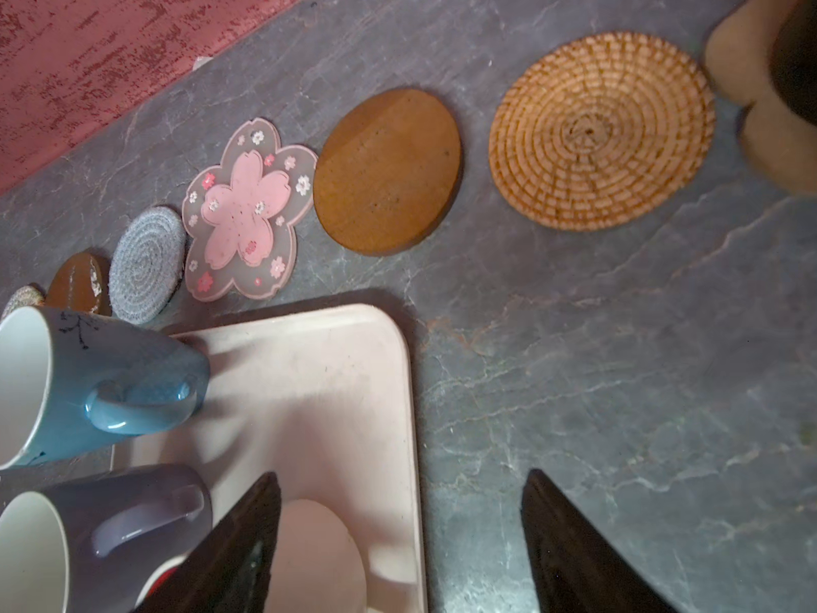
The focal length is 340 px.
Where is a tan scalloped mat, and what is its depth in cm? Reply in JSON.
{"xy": [782, 155], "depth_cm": 15.4}
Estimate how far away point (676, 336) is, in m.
0.162
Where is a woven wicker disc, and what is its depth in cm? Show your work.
Pixel: (600, 130)
Edges: (550, 53), (651, 210)
Size in pixels = sqrt((651 - 550)**2 + (210 - 53)**2) = 187 px
Actual size ~ 10.6 cm
Distance = focal length * actual size / size in pixels = 340 * 10.6 / 187 = 19.3 cm
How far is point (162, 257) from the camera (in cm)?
31.9
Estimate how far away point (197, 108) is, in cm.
34.8
